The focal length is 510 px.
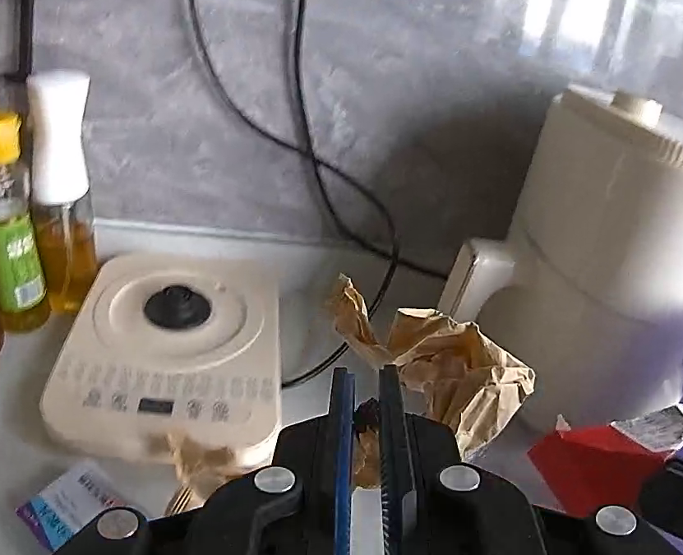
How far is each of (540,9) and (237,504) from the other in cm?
46.6

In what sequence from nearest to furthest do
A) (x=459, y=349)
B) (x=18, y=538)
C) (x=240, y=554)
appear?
1. (x=240, y=554)
2. (x=459, y=349)
3. (x=18, y=538)

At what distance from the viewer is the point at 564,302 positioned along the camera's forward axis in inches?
13.20

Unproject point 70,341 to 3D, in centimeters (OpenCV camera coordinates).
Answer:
(-21.0, 5.1, 35.0)

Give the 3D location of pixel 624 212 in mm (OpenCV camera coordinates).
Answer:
(179, -40, 283)

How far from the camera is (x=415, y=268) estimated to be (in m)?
0.505

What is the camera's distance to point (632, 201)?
0.907 ft

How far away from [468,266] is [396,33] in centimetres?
21.0

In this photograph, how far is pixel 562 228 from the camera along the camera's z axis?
0.338 metres

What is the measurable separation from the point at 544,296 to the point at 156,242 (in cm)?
35.3

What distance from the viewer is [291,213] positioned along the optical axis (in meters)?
0.481

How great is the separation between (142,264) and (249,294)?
10.9cm

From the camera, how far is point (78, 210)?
1.280 ft

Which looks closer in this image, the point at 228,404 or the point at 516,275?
the point at 228,404

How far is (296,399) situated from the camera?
384mm

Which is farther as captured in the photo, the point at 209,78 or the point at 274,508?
the point at 209,78

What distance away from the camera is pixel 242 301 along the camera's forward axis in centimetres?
43.4

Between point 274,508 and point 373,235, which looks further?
point 373,235

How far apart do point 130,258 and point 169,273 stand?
1.81 inches

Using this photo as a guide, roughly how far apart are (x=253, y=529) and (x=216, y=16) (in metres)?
0.405

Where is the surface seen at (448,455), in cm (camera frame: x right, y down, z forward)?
(2.0, 3.4, 9.1)

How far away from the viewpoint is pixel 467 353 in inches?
5.98

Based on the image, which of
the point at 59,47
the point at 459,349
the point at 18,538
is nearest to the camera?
the point at 459,349
